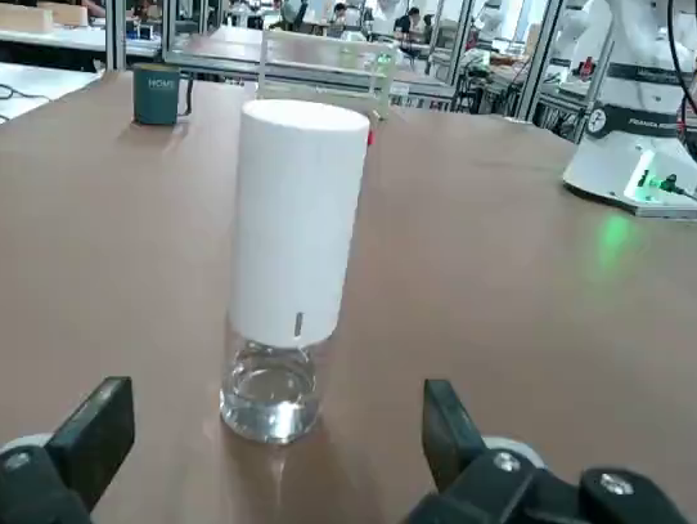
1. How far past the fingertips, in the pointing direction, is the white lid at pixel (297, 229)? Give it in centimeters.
8.3
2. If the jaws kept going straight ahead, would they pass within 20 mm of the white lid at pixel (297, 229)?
no
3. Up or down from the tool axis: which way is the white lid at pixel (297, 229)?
up
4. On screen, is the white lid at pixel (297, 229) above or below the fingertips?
above
